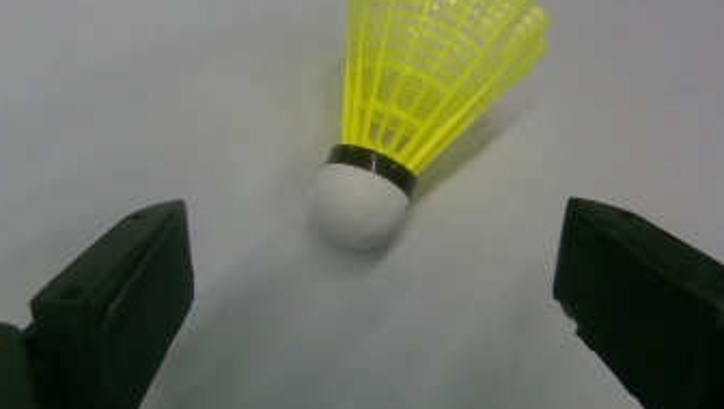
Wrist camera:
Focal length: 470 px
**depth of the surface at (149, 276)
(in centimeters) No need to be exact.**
Maybe 7 cm.

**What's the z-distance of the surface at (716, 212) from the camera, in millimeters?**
About 185 mm from the camera.

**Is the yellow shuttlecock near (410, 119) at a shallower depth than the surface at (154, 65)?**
yes

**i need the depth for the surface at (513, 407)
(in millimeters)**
131 mm, roughly.

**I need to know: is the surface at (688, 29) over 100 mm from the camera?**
yes

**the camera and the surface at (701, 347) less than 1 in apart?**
no

